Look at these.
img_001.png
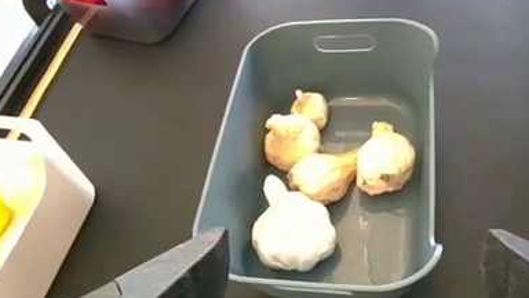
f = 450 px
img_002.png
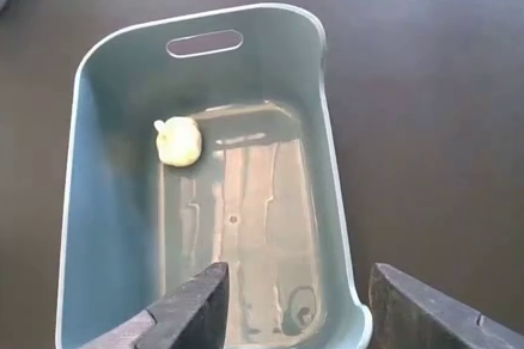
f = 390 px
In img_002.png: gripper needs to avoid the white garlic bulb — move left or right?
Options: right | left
right
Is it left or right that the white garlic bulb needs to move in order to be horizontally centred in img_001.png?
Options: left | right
left
